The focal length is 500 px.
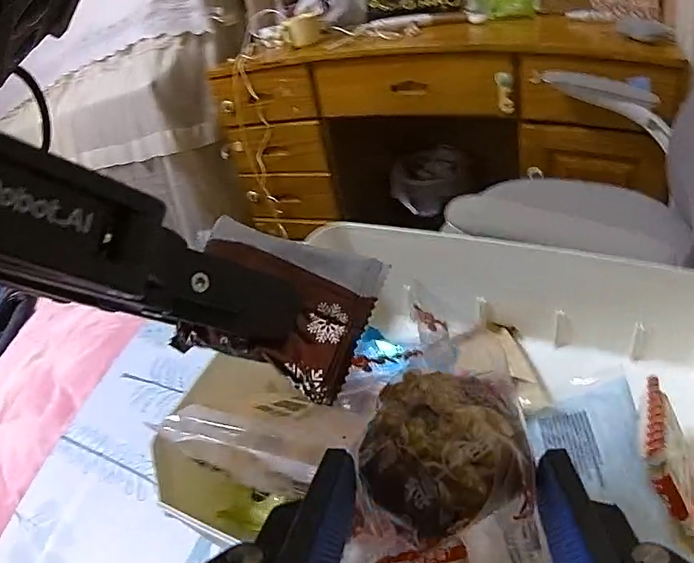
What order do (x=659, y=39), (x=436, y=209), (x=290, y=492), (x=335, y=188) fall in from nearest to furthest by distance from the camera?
1. (x=290, y=492)
2. (x=659, y=39)
3. (x=335, y=188)
4. (x=436, y=209)

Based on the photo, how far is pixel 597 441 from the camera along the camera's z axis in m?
0.233

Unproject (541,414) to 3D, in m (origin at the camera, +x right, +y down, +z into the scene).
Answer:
(0.111, 0.077, 0.265)

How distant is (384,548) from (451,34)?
1146 millimetres

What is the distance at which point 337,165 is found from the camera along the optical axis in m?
1.330

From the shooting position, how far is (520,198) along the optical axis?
2.931 ft

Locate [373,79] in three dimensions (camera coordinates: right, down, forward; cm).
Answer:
(4.5, -46.8, 108.8)

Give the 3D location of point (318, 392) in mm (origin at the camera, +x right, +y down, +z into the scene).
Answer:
(-10, 35, 158)

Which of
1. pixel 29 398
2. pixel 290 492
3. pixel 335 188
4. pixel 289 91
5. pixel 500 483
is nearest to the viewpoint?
pixel 500 483

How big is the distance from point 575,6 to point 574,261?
4.117ft

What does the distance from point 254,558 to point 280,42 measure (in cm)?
136.8

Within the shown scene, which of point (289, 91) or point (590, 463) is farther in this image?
point (289, 91)

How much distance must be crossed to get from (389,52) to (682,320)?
0.932 meters

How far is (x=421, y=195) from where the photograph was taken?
59.51 inches

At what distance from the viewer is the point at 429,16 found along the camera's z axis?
1137 mm

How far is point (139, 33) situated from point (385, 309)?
1.378 meters

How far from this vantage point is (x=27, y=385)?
70.7 centimetres

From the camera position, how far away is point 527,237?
0.438 meters

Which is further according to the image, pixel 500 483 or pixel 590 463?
pixel 590 463

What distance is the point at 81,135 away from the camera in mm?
1509

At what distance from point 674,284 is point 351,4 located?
1.301 meters

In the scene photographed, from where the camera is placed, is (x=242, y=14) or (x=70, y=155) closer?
(x=242, y=14)

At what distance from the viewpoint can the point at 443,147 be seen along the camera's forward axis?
161.0 centimetres
